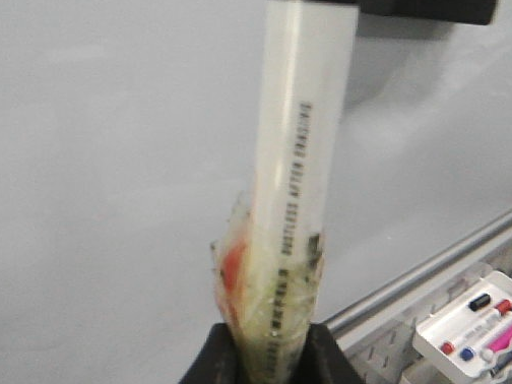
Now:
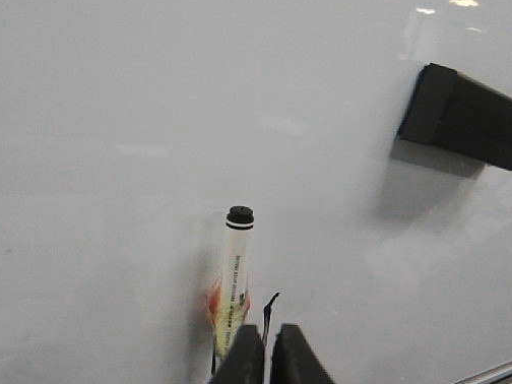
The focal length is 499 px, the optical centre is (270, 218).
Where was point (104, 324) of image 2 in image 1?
[61, 282]
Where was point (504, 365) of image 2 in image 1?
[491, 221]
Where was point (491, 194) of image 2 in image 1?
[466, 52]
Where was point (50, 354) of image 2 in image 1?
[10, 322]
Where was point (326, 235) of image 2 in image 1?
hidden
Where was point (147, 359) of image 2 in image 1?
[120, 302]
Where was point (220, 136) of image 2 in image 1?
[139, 51]
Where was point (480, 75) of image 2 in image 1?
out of view
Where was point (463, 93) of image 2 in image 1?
out of view
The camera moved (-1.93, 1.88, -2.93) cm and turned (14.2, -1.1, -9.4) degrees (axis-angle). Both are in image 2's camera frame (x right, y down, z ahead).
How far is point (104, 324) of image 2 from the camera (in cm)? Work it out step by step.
Match in image 1: (61, 282)
Lens distortion: small
Corrected for the turn = (61, 282) rotated by (-14.2, 1.1, 9.4) degrees = (42, 376)
Disparity in x = 42 - 104 = -62 px
Pixels from centre = 42 - 270 = -228 px
Depth = (focal length * move right - pixels from centre * move ahead) / disparity = (499 * (-1.93) - (-228) * (-2.93)) / (-62) = (-963.07 - 668.04) / (-62) = -1631.11 / (-62) = 26.3 cm
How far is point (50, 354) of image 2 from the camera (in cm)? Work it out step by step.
Match in image 1: (10, 322)
Lens distortion: small
Corrected for the turn = (10, 322) rotated by (-14.2, 1.1, 9.4) degrees = (-22, 410)
Disparity in x = -22 - 50 = -72 px
Pixels from centre = -22 - 270 = -292 px
Depth = (focal length * move right - pixels from centre * move ahead) / disparity = (499 * (-1.93) - (-292) * (-2.93)) / (-72) = (-963.07 - 855.56) / (-72) = -1818.63 / (-72) = 25.3 cm
